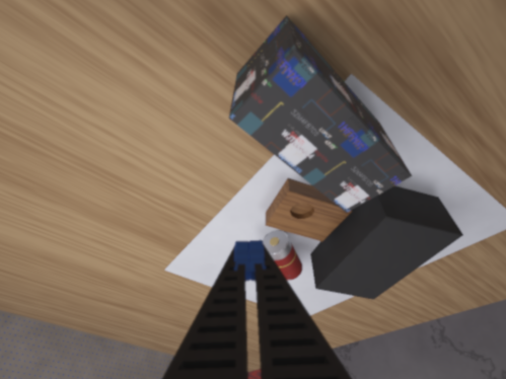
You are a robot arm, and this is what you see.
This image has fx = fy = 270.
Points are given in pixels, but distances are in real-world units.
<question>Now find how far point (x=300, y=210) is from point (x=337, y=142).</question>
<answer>13.1 centimeters</answer>
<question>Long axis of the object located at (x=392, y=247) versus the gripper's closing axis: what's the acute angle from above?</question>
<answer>73°</answer>
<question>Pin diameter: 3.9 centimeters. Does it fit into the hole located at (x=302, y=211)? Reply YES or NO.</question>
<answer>NO</answer>
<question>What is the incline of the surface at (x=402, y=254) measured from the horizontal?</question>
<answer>0°</answer>
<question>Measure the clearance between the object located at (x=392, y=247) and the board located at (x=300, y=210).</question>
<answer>0.7 centimeters</answer>
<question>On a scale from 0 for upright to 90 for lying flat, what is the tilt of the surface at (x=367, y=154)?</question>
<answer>90°</answer>
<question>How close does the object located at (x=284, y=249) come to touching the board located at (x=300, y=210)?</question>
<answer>1.3 centimeters</answer>
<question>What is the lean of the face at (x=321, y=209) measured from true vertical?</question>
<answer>90°</answer>
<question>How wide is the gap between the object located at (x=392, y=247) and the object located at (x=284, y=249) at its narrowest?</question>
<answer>1.1 centimeters</answer>
